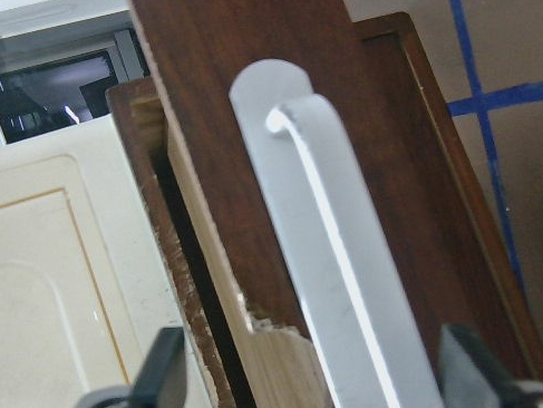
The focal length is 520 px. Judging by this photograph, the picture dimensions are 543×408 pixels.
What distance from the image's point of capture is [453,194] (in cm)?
33.7

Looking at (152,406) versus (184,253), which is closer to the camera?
(152,406)

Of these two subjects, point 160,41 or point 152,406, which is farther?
point 160,41

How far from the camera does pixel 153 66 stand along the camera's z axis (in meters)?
0.185

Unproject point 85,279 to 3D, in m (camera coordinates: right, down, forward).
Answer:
(-0.106, 0.043, 0.298)

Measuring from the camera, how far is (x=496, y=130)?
31.0 cm

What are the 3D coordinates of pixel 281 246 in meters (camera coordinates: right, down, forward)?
(0.003, 0.015, 0.178)

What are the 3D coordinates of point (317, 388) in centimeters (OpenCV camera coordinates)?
(1.6, 6.6, 18.5)

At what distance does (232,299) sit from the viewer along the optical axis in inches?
7.31

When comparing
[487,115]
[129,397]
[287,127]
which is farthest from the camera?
[487,115]

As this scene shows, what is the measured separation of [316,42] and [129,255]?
0.173 metres

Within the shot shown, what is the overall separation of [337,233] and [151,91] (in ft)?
0.661

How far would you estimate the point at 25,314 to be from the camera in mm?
290

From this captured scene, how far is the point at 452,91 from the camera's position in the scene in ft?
1.105

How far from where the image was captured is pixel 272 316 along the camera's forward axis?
17.6 cm

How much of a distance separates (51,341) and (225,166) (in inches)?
6.99

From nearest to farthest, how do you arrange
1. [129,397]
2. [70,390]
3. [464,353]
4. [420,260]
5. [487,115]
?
[129,397] < [464,353] < [420,260] < [70,390] < [487,115]

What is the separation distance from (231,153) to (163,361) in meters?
0.082

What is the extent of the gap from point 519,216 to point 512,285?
4.8 centimetres

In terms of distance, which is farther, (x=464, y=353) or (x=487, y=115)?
(x=487, y=115)

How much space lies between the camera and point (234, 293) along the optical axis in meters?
0.177

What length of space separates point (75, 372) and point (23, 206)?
3.87 inches

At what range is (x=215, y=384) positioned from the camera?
293 millimetres
